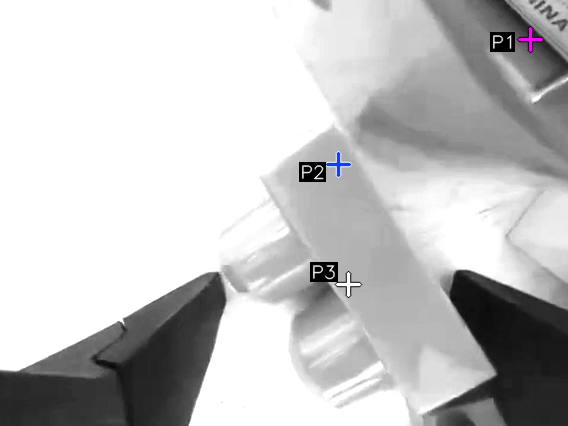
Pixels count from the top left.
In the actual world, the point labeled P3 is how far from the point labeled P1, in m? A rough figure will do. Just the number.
0.09
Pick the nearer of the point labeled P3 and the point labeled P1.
point labeled P3
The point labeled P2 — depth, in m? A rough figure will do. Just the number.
0.07
